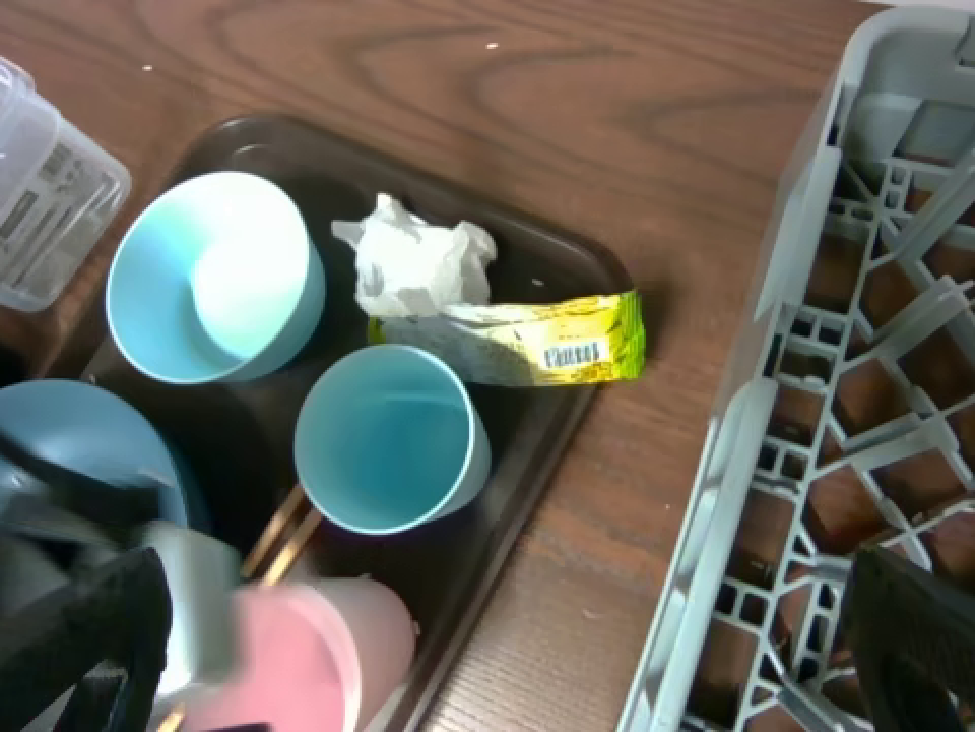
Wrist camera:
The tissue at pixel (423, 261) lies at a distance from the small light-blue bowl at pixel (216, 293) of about 0.142m.
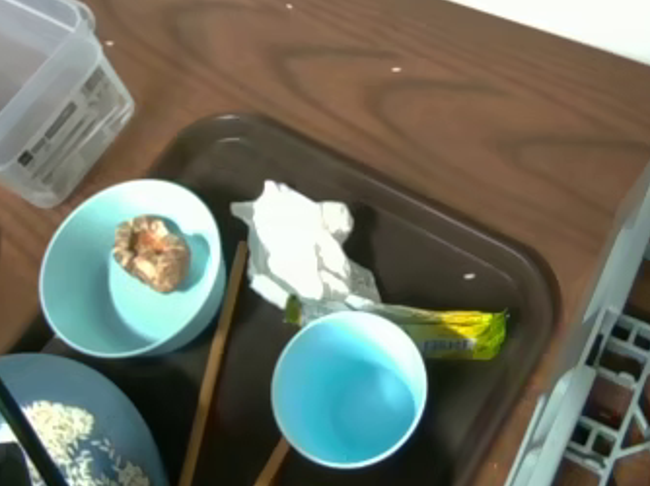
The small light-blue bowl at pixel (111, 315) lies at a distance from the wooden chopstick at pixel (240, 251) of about 0.096m.
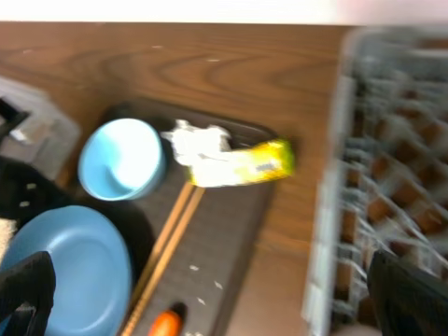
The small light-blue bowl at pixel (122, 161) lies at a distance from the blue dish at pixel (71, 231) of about 0.125m.
